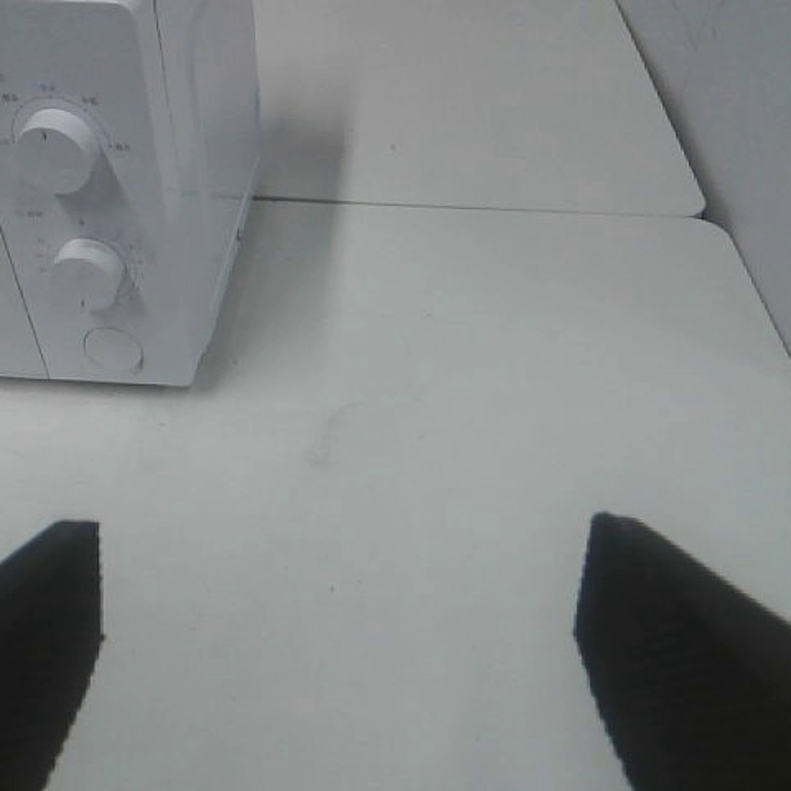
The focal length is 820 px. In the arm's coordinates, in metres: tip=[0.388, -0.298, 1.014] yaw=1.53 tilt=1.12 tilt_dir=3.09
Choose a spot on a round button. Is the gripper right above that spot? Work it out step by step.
Round button: at (56, 147)
Where the gripper would land: below the image
Gap right in the image ≈ -0.127 m
Gap up in the image ≈ 0.285 m
Image right, in the arm's axes = (cos(yaw), sin(yaw)) = (cos(1.53), sin(1.53)) = (0.041, 0.999)
Image up, in the arm's axes = (-sin(yaw), cos(yaw)) = (-0.999, 0.041)
Move = gap right * image right + gap up * image up = -0.127 * (0.041, 0.999) + 0.285 * (-0.999, 0.041) = (-0.290, -0.115) m
Goal = tip + move = (0.388, -0.298) + (-0.290, -0.115) = (0.098, -0.413) m
Distance to move = sqrt((-0.290)^2 + (-0.115)^2) = 0.312 m
Lined up (within 0.02 m)? 0.312 >= 0.02, so no
